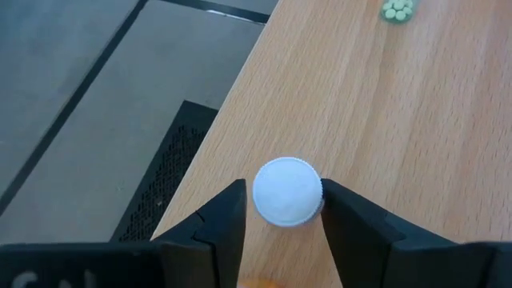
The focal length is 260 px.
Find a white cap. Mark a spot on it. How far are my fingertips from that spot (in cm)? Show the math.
Where the fingertips would meet: at (282, 191), depth ≈ 11.0 cm
White cap: at (286, 190), depth ≈ 9.3 cm
Ahead = object depth − fingertip depth = 9.3 − 11.0 = -1.7 cm
Right of the fingertips ≈ 0.0 cm
Down from the fingertips ≈ -0.3 cm
Straight-line distance = √(ahead² + right² + down²) = √((-1.7)² + 0.0² + (-0.3)²) = 1.7 cm
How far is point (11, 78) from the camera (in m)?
1.603
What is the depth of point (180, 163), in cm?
64.6
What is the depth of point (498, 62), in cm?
16.0
